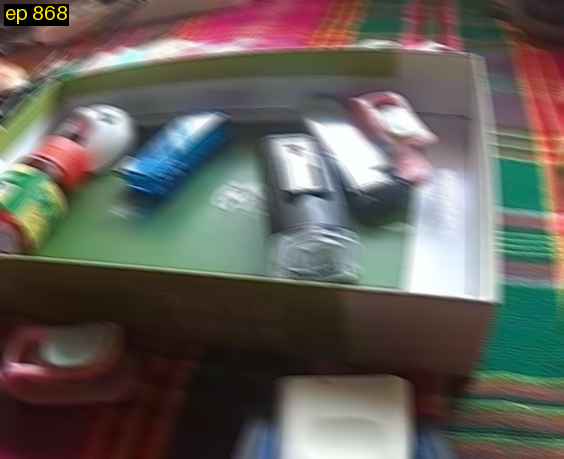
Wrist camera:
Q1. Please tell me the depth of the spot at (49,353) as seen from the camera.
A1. ~13.3 centimeters

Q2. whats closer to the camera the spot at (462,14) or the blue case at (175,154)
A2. the blue case at (175,154)

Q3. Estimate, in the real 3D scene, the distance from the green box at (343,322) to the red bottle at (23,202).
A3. ~14.7 centimeters

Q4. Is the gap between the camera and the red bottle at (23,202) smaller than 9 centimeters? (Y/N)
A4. N

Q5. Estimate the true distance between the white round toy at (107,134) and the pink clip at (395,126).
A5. ~14.4 centimeters

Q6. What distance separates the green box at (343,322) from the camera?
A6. ~12.3 centimeters

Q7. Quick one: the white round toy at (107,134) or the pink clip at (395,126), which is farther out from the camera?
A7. the white round toy

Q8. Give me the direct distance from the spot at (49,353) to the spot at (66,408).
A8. ~2.4 centimeters

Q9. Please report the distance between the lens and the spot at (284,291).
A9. ~12.1 centimeters

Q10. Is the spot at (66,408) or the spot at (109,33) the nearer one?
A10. the spot at (66,408)

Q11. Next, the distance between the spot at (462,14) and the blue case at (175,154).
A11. ~28.5 centimeters

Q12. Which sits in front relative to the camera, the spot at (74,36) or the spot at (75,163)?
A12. the spot at (75,163)

